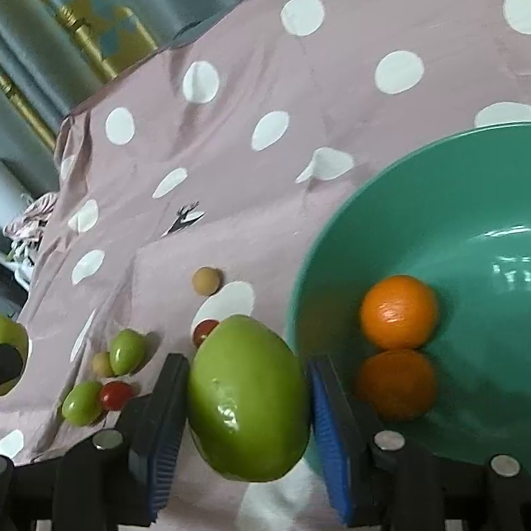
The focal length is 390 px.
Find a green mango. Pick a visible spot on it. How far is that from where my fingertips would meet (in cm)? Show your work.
Where the fingertips would meet: pixel (255, 374), depth ≈ 12.9 cm
Green mango: pixel (246, 399), depth ≈ 9.7 cm
Forward = object depth − fingertip depth = 9.7 − 12.9 = -3.2 cm
Right of the fingertips ≈ -0.2 cm
Down from the fingertips ≈ -0.2 cm
Straight-line distance = √(forward² + right² + down²) = √((-3.2)² + (-0.2)² + (-0.2)²) = 3.2 cm
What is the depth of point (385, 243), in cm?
23.7
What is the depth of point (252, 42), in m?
0.545
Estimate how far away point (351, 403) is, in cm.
9.6
